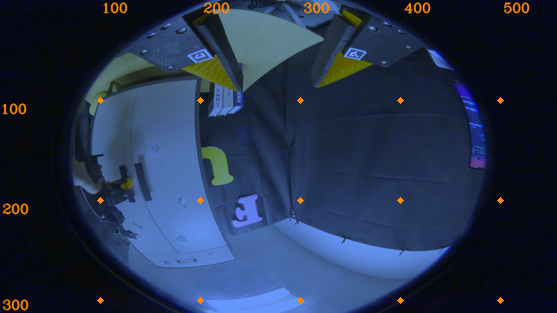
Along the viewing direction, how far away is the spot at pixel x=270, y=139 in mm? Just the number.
1125

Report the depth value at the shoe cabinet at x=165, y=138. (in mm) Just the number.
361

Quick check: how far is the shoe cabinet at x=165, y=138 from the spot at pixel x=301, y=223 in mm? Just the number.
1595

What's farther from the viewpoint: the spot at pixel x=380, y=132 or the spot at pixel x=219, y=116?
spot at pixel x=219, y=116

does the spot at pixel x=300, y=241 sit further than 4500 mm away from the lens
No

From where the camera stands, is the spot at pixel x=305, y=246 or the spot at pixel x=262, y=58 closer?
spot at pixel x=262, y=58

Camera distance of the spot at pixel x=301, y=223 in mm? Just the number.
1443

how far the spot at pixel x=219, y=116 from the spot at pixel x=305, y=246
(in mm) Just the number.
2449

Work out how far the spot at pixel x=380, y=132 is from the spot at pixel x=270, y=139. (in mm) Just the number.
819

